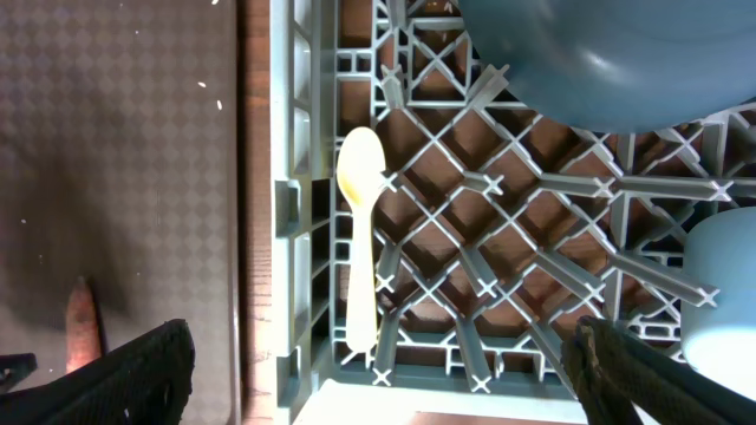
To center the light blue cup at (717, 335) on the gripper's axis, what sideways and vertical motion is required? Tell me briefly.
It's 16.2 cm right and 5.8 cm down.

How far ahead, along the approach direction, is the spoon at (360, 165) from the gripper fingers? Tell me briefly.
Close to 17.4 cm.

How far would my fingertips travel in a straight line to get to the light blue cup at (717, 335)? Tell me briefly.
Around 18.5 cm, I'd say.

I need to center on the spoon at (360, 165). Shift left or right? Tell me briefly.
Left, judging by the image.

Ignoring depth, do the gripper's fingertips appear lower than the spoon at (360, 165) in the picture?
Yes.

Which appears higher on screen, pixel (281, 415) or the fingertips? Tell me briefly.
In the 2D image, the fingertips appear higher than pixel (281, 415).

